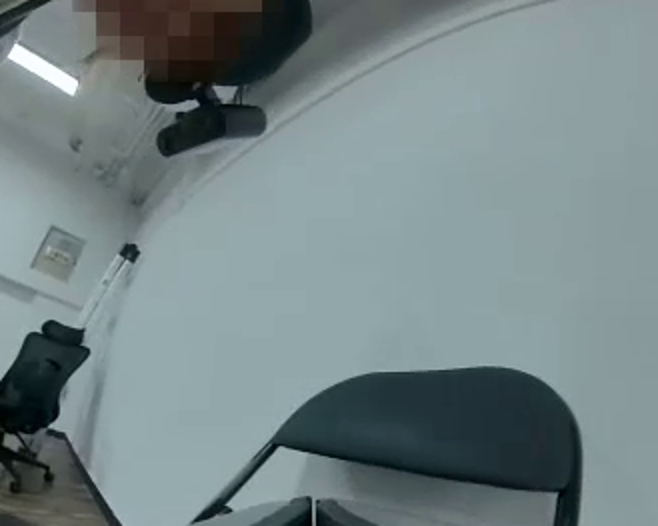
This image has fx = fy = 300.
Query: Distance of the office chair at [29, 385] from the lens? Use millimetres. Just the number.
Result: 1161
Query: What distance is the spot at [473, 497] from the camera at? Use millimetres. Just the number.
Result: 317
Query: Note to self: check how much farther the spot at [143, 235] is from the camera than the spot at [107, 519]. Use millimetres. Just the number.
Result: 1749
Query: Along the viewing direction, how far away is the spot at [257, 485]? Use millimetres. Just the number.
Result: 520
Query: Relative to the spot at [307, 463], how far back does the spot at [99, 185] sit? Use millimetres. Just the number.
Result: 2459
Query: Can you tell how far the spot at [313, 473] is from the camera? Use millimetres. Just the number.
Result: 469
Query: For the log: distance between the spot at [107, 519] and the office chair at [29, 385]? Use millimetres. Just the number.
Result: 926
